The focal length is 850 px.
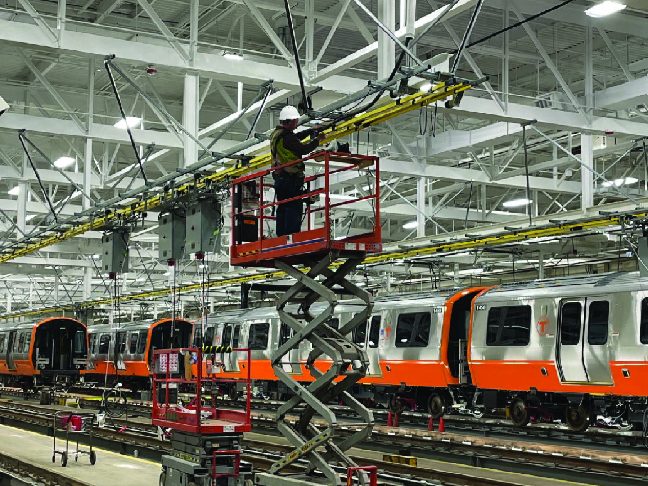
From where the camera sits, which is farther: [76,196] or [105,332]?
[105,332]

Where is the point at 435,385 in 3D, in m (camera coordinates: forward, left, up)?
(18.53, -2.43, -3.12)

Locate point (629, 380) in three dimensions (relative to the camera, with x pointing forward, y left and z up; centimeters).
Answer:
(1462, -528, -238)

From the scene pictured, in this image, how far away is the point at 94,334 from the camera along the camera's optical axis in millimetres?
38011

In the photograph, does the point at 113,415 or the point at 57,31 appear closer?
the point at 57,31

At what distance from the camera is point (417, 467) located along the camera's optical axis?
43.5 feet

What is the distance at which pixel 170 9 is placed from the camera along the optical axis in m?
18.5

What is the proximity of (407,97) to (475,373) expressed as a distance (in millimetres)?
8206

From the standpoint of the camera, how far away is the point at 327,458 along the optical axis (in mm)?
9539

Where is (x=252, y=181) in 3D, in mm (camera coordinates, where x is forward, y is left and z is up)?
(13688, 1154, 991)

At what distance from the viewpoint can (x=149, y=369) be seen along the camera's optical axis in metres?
31.6

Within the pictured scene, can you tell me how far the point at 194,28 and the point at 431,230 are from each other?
2266 cm

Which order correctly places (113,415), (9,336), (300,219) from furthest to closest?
(9,336), (113,415), (300,219)

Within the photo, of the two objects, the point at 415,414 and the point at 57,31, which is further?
the point at 415,414

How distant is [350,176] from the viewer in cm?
2150

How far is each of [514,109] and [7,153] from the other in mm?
17653

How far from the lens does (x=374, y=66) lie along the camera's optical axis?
20.4 meters

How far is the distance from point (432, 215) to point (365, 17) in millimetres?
6245

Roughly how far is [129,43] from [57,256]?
95.8ft

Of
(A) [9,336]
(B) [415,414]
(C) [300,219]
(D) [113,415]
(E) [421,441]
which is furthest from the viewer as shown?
(A) [9,336]

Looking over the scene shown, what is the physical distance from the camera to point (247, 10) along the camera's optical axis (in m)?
16.3

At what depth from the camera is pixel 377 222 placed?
9387 millimetres

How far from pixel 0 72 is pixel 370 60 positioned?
30.8ft
